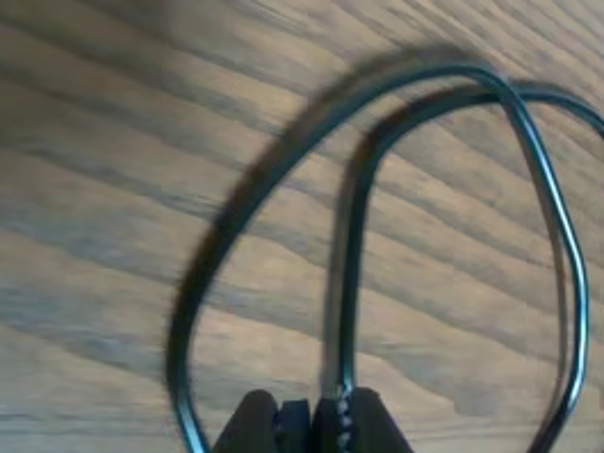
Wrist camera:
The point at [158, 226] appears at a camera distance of 15 cm.
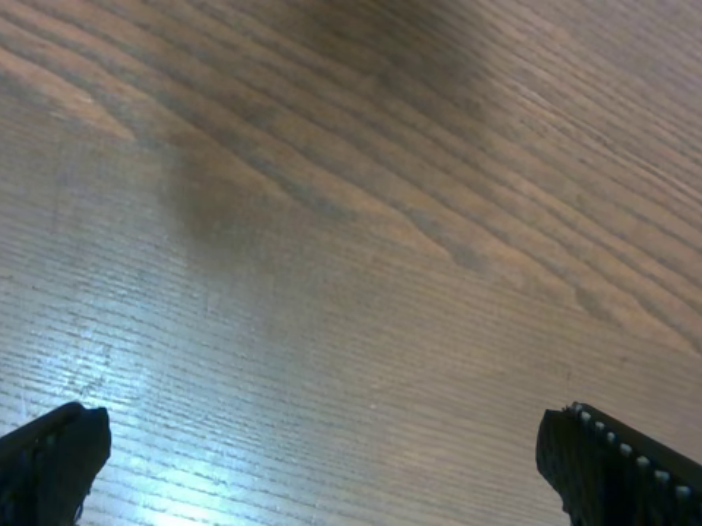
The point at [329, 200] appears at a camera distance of 23 cm.
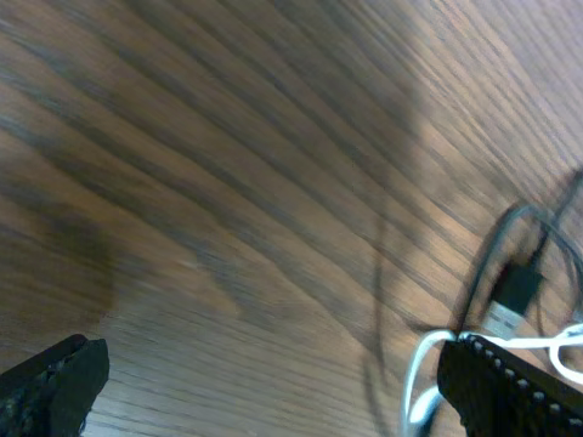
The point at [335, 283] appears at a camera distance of 14 cm.
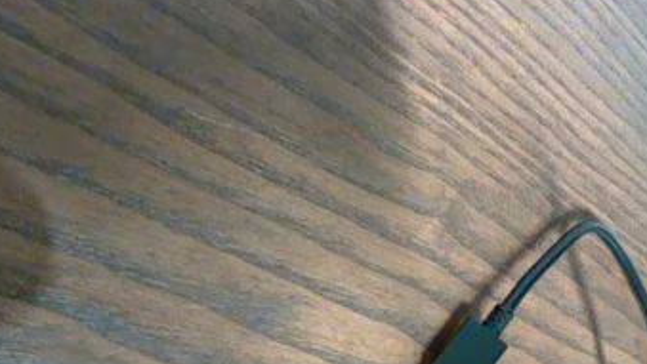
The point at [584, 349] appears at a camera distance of 23 cm.
